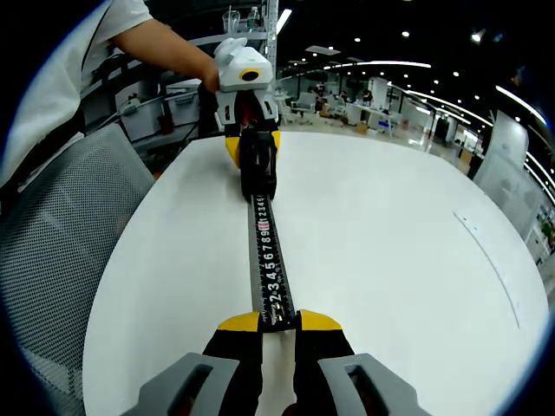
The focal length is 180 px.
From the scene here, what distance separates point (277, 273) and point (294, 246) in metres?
0.048

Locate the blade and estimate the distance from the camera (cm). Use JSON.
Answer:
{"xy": [268, 264], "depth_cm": 14.9}

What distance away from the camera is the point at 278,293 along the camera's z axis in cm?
12.9

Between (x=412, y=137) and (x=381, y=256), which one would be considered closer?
(x=381, y=256)

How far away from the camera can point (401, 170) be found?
373 mm

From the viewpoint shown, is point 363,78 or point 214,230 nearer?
point 214,230

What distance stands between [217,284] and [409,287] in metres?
0.189

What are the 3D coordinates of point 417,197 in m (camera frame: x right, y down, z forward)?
(0.265, -0.045, 0.282)

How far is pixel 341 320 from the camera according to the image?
127mm

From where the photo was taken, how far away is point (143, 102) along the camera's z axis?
0.759m

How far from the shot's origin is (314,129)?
131.18 inches

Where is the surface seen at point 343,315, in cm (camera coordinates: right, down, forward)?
(5.2, 7.8, 13.0)

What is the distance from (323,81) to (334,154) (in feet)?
18.829

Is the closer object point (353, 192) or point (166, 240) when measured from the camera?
point (166, 240)

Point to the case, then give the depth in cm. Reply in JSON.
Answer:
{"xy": [257, 169], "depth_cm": 21.2}

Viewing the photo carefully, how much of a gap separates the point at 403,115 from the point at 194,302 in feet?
20.825

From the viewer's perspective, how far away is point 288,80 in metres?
4.283

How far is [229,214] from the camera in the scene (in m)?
0.215

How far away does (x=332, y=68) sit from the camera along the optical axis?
3.925 m
